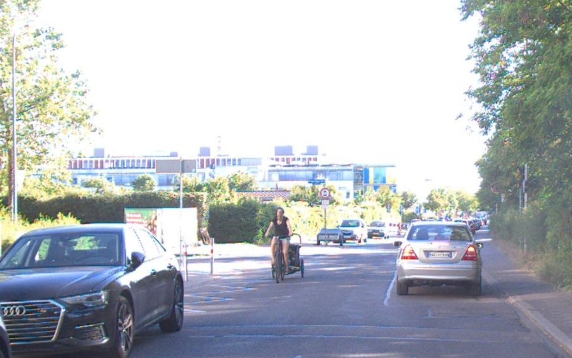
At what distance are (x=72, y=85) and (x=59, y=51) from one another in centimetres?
219

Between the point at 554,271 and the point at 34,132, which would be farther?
the point at 34,132

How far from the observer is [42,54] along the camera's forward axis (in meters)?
51.1

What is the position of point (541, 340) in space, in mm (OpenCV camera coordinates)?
(3261, 1972, 13069)

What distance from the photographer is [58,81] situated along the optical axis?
167ft

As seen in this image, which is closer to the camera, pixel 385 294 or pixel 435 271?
pixel 435 271

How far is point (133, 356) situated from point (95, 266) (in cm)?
107

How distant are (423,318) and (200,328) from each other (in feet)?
11.0

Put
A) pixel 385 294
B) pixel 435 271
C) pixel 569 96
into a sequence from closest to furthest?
pixel 569 96
pixel 435 271
pixel 385 294

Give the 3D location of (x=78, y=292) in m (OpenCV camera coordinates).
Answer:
(-2.14, 1.13, 11.25)

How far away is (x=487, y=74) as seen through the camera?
1138 inches

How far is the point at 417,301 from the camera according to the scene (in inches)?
745

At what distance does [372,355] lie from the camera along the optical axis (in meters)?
11.6

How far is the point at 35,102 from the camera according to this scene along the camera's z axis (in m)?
52.9

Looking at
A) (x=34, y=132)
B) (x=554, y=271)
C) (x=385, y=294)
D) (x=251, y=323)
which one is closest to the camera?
(x=251, y=323)

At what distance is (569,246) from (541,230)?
27.4 ft

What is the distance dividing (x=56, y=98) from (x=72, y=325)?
3740 centimetres

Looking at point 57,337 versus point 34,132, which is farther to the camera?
point 34,132

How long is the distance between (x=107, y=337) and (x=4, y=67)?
3818 cm

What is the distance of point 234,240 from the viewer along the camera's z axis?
57521mm

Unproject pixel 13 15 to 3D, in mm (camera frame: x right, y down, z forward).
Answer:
(-11946, -6899, 48731)

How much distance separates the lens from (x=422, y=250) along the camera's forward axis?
1959cm

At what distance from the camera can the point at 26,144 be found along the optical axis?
48692mm
